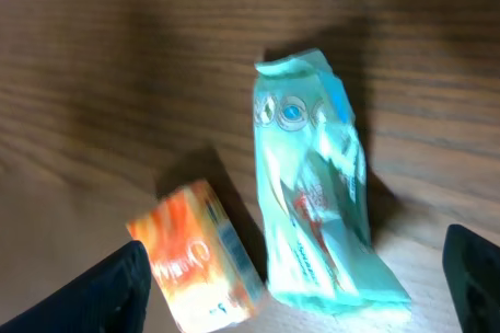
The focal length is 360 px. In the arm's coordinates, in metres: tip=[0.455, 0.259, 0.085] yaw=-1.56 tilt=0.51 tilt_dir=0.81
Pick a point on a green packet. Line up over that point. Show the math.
Green packet: pixel (330, 278)
Where the gripper would land: (337, 207)
Error right in the picture ≈ -0.001 m
Error up in the picture ≈ -0.028 m
Picture right, in the arm's axes = (cos(yaw), sin(yaw)) = (cos(-1.56), sin(-1.56)) = (0.011, -1.000)
Picture up, in the arm's axes = (-sin(yaw), cos(yaw)) = (1.000, 0.011)
Move = error right × picture right + error up × picture up = -0.001 × (0.011, -1.000) + (-0.028) × (1.000, 0.011) = (-0.028, 0.001) m
New position = tip + move = (0.455, 0.259) + (-0.028, 0.001) = (0.427, 0.260) m
Length of the move = √((-0.028)² + 0.001²) = 0.028 m
Lined up already (within 0.02 m)? 0.028 ≥ 0.02, so no
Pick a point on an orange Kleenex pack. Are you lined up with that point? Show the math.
Orange Kleenex pack: pixel (205, 274)
Where the gripper would land: (337, 207)
Error right in the picture ≈ -0.069 m
Error up in the picture ≈ -0.043 m
Picture right, in the arm's axes = (cos(yaw), sin(yaw)) = (cos(-1.56), sin(-1.56)) = (0.011, -1.000)
Picture up, in the arm's axes = (-sin(yaw), cos(yaw)) = (1.000, 0.011)
Move = error right × picture right + error up × picture up = -0.069 × (0.011, -1.000) + (-0.043) × (1.000, 0.011) = (-0.044, 0.069) m
New position = tip + move = (0.455, 0.259) + (-0.044, 0.069) = (0.411, 0.328) m
Length of the move = √((-0.044)² + 0.069²) = 0.082 m
Lined up (within 0.02 m)? 0.082 ≥ 0.02, so no
